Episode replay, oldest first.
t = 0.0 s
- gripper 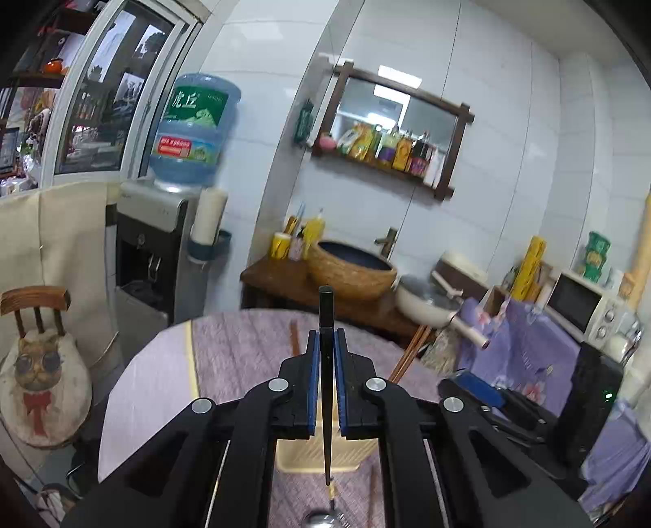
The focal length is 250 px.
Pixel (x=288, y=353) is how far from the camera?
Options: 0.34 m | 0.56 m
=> 0.56 m
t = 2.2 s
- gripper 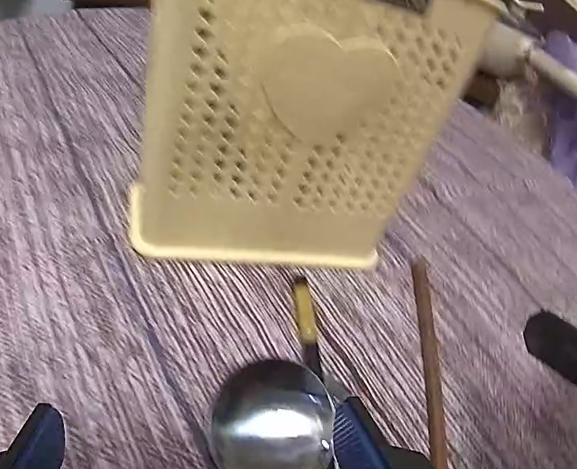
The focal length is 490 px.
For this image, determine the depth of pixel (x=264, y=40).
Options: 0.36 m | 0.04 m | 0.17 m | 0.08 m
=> 0.17 m
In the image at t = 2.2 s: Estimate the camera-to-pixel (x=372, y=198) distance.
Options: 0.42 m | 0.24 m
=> 0.24 m
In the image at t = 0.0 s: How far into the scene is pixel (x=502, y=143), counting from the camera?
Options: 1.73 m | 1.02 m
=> 1.02 m
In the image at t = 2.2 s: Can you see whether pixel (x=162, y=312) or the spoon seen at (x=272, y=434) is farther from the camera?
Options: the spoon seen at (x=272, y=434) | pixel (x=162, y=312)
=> pixel (x=162, y=312)
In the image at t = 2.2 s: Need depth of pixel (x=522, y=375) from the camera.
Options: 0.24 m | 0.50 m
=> 0.24 m
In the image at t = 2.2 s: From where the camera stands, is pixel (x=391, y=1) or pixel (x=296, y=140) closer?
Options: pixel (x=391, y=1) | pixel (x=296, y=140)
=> pixel (x=391, y=1)
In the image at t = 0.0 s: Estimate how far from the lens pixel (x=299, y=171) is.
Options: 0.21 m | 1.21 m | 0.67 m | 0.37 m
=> 1.21 m
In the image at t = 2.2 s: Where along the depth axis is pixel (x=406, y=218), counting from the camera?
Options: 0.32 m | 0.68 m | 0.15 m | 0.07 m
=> 0.32 m
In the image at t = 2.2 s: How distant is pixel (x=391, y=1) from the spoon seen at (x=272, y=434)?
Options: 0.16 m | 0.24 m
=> 0.16 m
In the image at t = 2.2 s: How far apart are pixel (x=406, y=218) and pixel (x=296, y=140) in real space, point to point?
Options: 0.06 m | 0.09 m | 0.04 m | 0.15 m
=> 0.15 m
